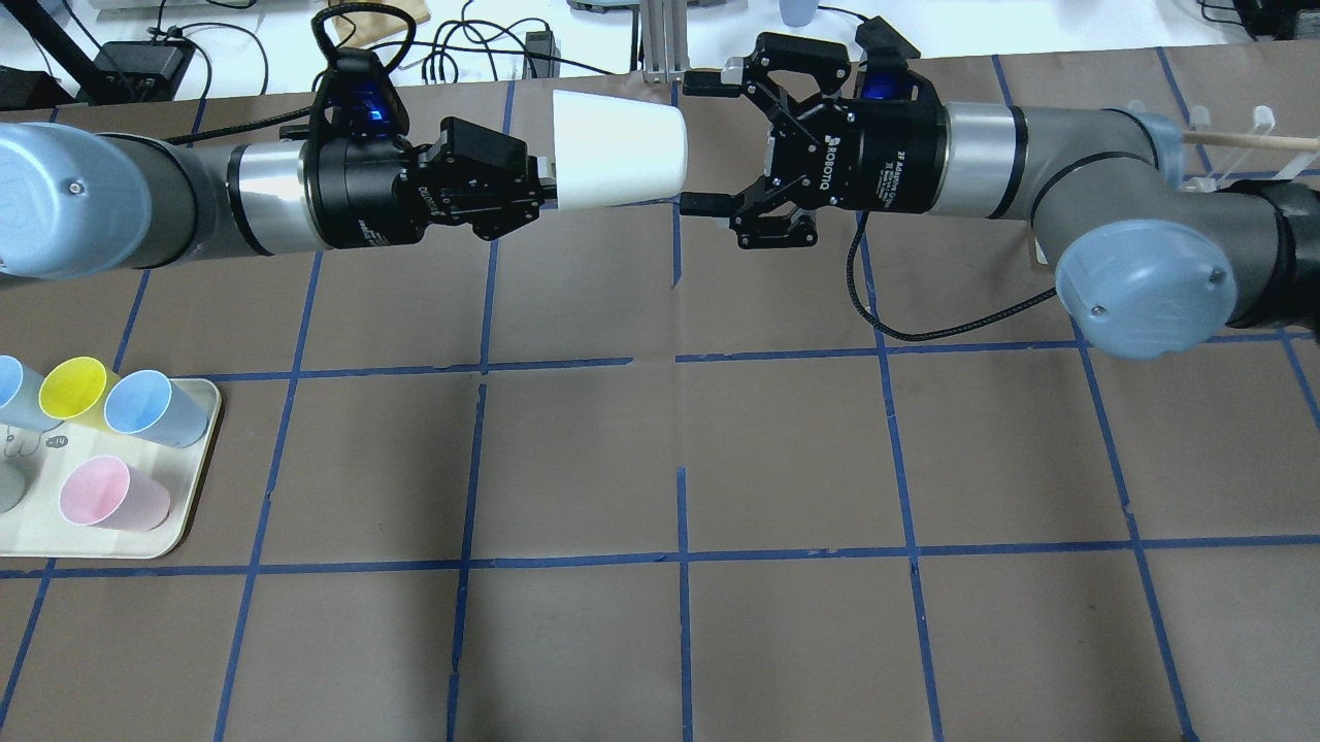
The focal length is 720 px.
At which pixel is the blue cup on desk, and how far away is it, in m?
(796, 13), 1.188 m
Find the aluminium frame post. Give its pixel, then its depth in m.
(664, 22), 0.970 m
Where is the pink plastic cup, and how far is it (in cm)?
(104, 492), 81.3 cm
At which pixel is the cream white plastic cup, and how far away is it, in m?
(14, 472), 0.855 m
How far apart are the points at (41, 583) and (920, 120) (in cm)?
101.1
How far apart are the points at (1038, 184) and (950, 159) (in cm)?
5.8
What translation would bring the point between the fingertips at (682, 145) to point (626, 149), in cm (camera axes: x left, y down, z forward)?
3.6, 1.9, -5.3
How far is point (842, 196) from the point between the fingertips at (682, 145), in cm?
11.6
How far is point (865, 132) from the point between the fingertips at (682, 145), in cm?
12.5
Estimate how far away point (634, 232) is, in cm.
96.1
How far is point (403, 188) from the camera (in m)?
0.479
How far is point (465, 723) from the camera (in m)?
0.727
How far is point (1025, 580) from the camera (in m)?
0.758
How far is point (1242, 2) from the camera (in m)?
1.137
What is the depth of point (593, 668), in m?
0.742
